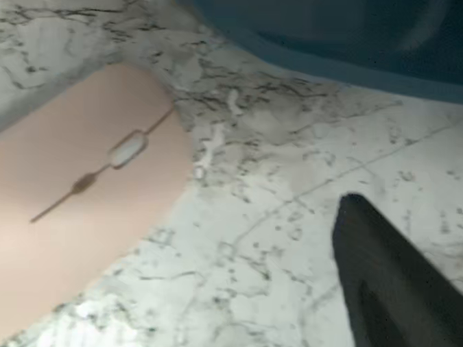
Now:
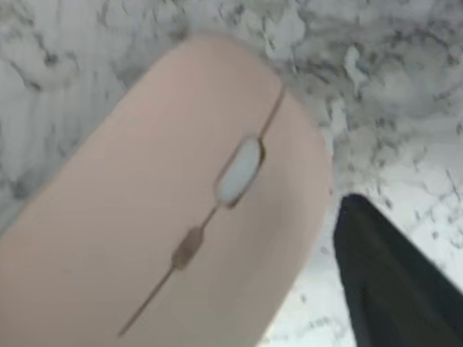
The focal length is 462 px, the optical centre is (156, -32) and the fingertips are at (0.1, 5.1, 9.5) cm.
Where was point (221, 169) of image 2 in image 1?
[114, 145]
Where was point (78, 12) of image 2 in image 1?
[52, 41]
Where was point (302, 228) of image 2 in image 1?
[168, 198]
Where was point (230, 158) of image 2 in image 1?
[122, 140]
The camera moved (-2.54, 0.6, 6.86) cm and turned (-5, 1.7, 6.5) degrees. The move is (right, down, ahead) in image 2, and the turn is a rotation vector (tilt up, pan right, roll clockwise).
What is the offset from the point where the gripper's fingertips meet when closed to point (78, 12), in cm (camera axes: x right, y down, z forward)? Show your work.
Same point in image 1: (52, 41)
Lens distortion: small
Corrected for the turn = (52, 41) rotated by (5, -1.7, -6.5) degrees = (45, 13)
Shift in x = 45 - 78 = -33 px
Pixels from centre = 45 - 156 = -111 px
Depth = (focal length * move right - pixels from centre * move ahead) / shift = (462 * (-2.54) - (-111) * 6.86) / (-33) = (-1173.48 - (-761.46)) / (-33) = -412.02 / (-33) = 12.5 cm
Right of the camera = (x - centre x) * depth / focal length = (78 - 156) * 12.5 / 462 = -2.1 cm
Down from the camera = (y - centre y) * depth / focal length = (12 - (-32)) * 12.5 / 462 = 1.2 cm
From the fingertips = (right, down, depth) - fingertips = (-2.1, 1.2, 12.5) - (0.1, 5.1, 9.5) = (-2.2, -3.9, 3.0) cm
Would the fingertips close on that exact spot? no
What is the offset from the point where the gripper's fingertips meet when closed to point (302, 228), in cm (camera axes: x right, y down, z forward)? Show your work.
Same point in image 1: (168, 198)
Lens distortion: small
Corrected for the turn = (168, 198) rotated by (5, -1.7, -6.5) degrees = (177, 148)
Shift in x = 177 - 302 = -125 px
Pixels from centre = 177 - 156 = 21 px
Depth = (focal length * move right - pixels from centre * move ahead) / shift = (462 * (-2.54) - 21 * 6.86) / (-125) = (-1173.48 - 144.06) / (-125) = -1317.54 / (-125) = 10.5 cm
Right of the camera ≈ 3.3 cm
Down from the camera ≈ 5.5 cm
From the fingertips = (right, down, depth) - fingertips = (3.3, 5.5, 10.5) - (0.1, 5.1, 9.5) = (3.2, 0.4, 1.0) cm
Would the fingertips close on that exact spot? maybe
